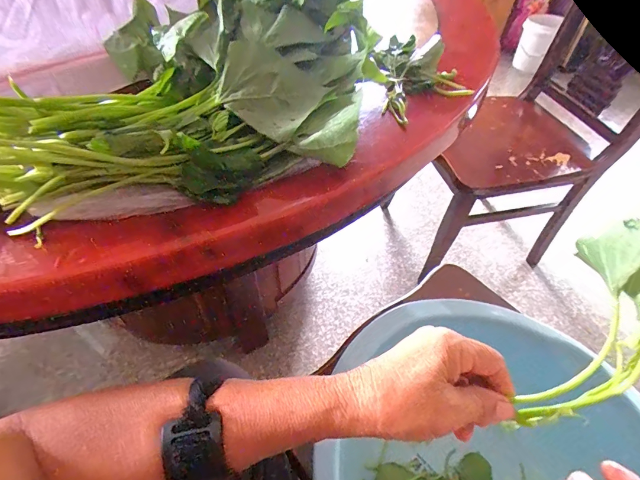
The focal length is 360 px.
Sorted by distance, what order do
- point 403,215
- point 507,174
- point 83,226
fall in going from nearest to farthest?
point 83,226 < point 507,174 < point 403,215

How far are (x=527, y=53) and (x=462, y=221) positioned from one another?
6.177 ft

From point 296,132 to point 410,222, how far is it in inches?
43.27

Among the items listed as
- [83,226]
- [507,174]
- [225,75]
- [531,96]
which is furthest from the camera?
[531,96]

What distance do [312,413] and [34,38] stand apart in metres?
0.408

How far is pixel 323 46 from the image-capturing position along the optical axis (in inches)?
12.65

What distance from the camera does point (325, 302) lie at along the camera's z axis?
1.112 m

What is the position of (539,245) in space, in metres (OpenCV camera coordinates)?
(0.704, 0.016, 1.156)

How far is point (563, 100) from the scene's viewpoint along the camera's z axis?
1012 millimetres

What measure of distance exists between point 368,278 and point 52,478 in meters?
1.024

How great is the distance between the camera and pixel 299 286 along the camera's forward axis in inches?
44.91

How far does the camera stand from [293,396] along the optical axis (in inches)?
8.92

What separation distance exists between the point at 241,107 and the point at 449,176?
0.713 m

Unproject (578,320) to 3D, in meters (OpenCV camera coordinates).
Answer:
(0.767, 0.239, 1.067)

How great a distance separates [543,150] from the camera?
0.935m

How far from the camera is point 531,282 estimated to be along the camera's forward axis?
1.162m

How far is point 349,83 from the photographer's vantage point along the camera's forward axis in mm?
315

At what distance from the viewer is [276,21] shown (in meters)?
0.320

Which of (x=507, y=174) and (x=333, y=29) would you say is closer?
(x=333, y=29)

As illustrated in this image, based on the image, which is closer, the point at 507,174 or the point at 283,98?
the point at 283,98

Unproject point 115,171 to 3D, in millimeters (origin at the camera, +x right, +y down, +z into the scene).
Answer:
(-150, -50, 263)

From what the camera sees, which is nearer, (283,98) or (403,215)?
(283,98)

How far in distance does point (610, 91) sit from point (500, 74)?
1657 mm
